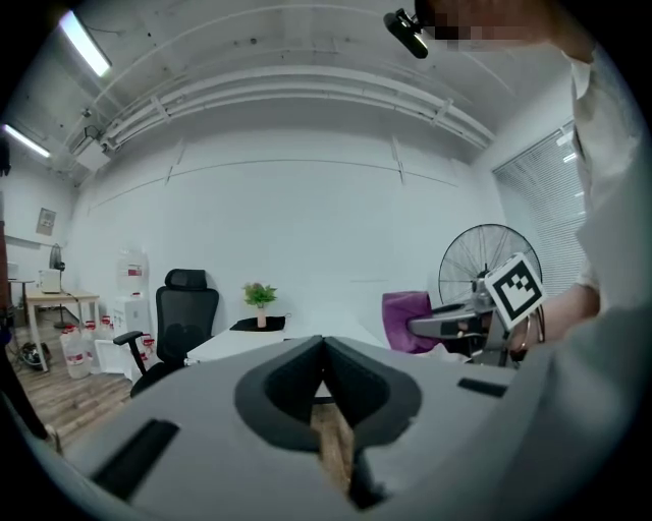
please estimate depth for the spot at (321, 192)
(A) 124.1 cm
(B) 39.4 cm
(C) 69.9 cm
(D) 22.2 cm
A
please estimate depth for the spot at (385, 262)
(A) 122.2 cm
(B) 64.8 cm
A
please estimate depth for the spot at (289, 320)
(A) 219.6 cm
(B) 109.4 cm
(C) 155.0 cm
B
